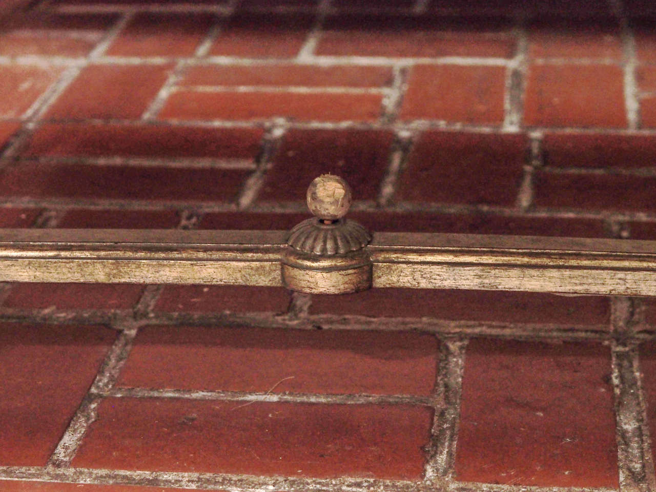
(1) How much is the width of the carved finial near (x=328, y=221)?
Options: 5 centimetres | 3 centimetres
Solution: 5 centimetres
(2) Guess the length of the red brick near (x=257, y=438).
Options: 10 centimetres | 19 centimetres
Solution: 19 centimetres
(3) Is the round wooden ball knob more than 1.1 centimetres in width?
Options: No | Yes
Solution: Yes
